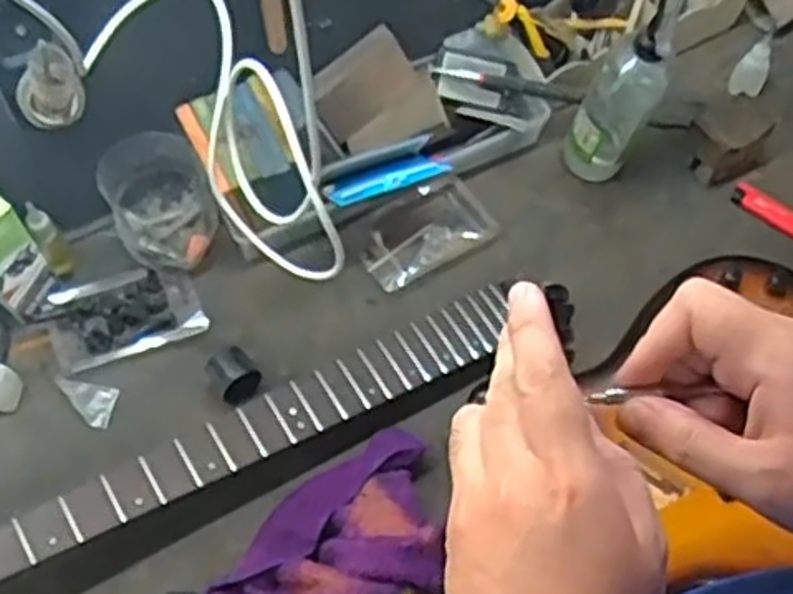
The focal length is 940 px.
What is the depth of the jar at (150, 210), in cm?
87.0
